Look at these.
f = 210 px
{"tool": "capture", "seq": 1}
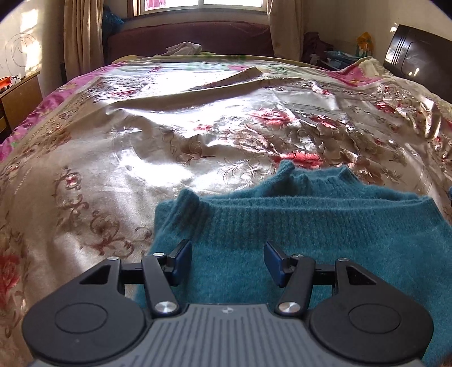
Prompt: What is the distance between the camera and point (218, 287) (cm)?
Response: 14.6 centimeters

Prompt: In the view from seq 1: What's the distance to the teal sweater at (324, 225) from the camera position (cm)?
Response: 19.1 centimeters

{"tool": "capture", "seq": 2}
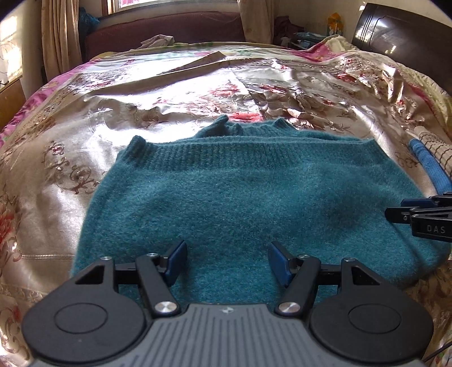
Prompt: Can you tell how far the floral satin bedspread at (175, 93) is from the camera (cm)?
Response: 43.9 centimeters

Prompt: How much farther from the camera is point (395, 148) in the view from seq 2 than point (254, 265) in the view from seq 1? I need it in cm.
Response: 15.4 centimeters

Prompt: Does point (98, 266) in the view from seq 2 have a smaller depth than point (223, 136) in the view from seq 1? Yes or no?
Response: Yes

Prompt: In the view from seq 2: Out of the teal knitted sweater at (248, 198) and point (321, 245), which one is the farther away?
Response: The teal knitted sweater at (248, 198)

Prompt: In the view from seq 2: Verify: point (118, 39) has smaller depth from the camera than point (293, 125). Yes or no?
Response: No

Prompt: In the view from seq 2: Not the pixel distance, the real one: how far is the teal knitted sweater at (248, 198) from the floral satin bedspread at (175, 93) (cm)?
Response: 36.4 centimeters

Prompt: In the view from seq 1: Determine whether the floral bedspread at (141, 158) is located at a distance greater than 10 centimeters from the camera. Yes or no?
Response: Yes

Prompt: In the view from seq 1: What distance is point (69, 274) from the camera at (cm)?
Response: 15.6 centimeters

